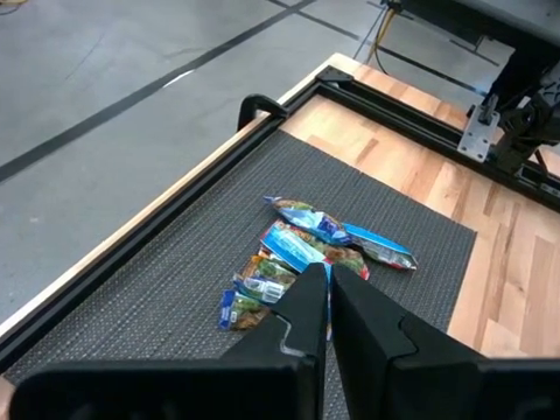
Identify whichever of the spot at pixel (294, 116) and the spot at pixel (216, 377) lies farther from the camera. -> the spot at pixel (294, 116)
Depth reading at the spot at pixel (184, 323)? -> around 40.4 cm
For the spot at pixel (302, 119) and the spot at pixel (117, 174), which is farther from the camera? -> the spot at pixel (117, 174)
